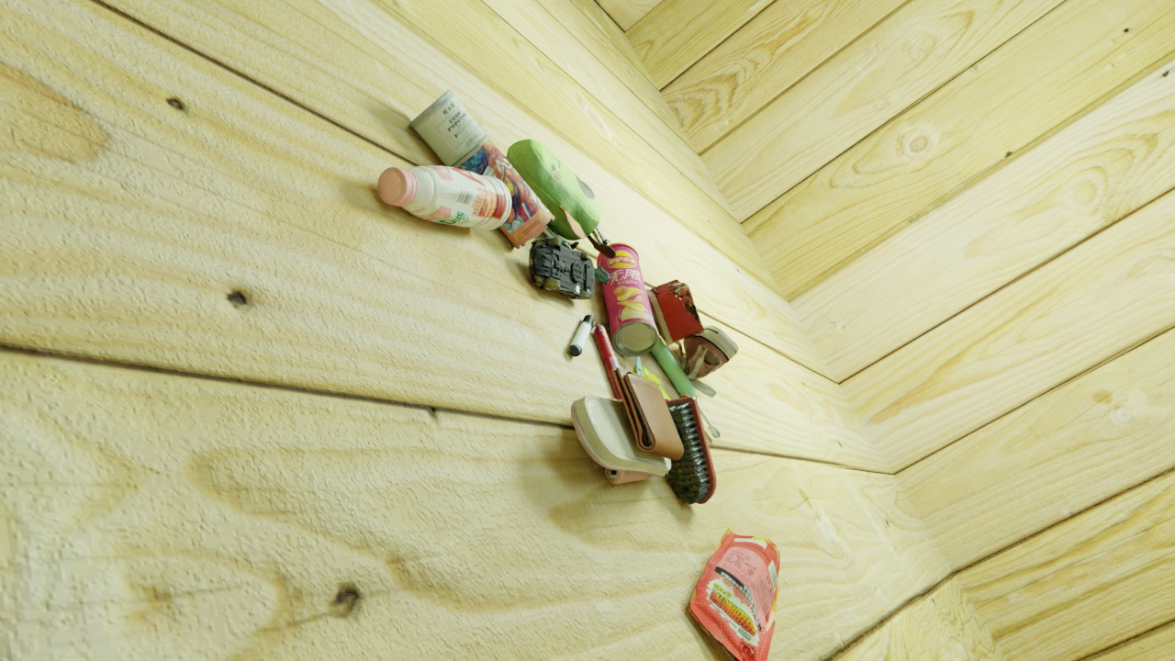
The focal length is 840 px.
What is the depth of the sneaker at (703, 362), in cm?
144.6
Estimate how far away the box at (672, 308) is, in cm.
138.8
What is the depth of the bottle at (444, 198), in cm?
97.3
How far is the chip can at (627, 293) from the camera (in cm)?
131.7
